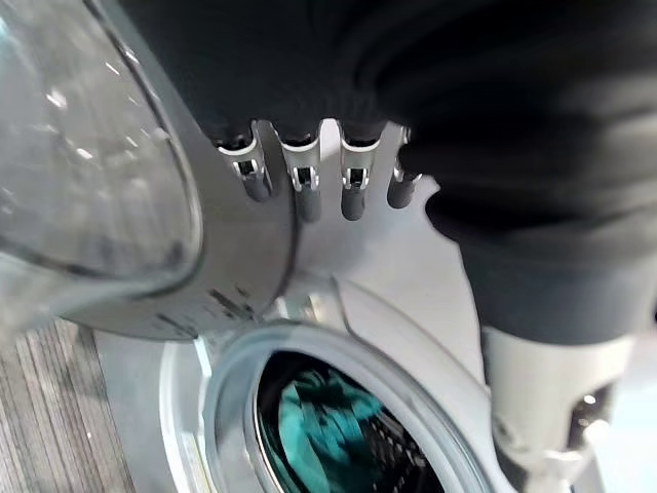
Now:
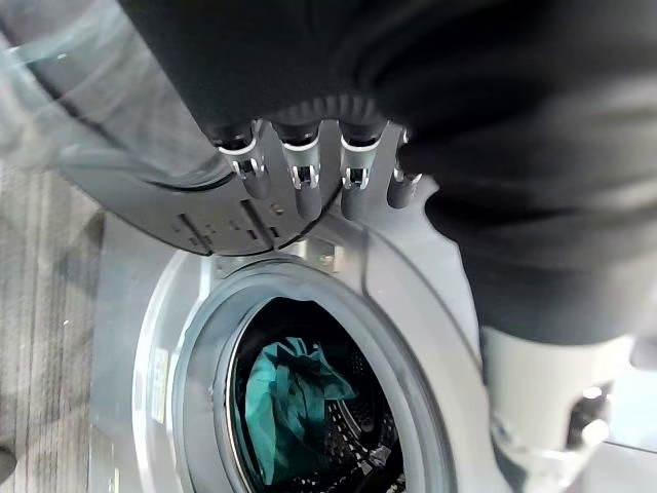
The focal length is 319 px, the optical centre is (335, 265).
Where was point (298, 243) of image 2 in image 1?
[277, 302]
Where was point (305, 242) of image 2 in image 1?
[282, 301]
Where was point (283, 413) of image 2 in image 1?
[322, 444]
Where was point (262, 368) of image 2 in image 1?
[287, 411]
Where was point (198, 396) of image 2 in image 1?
[236, 465]
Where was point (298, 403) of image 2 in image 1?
[332, 430]
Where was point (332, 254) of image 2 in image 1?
[309, 305]
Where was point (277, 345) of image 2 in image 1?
[294, 385]
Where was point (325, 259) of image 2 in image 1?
[305, 311]
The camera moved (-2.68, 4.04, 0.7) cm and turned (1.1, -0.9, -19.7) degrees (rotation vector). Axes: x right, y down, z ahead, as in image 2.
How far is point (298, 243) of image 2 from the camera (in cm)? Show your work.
Match in image 1: (277, 302)
Lens distortion: small
With the camera's turn undone = (277, 302) rotated by (-1.1, 0.9, 19.7) degrees = (272, 287)
Shift in y = 287 - 243 = 44 px
Pixels from centre = 287 - 265 = 22 px
Depth = (focal length * move down - pixels from centre * move ahead) / shift = (319 * 4.04 - 22 * 0.7) / 44 = (1288.76 - 15.4) / 44 = 1273.36 / 44 = 28.9 cm
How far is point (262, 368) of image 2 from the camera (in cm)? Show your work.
Match in image 1: (287, 411)
Lens distortion: small
With the camera's turn undone = (287, 411) rotated by (-1.1, 0.9, 19.7) degrees = (244, 394)
Shift in y = 394 - 368 = 26 px
Pixels from centre = 394 - 265 = 129 px
Depth = (focal length * move down - pixels from centre * move ahead) / shift = (319 * 4.04 - 129 * 0.7) / 26 = (1288.76 - 90.3) / 26 = 1198.46 / 26 = 46.1 cm
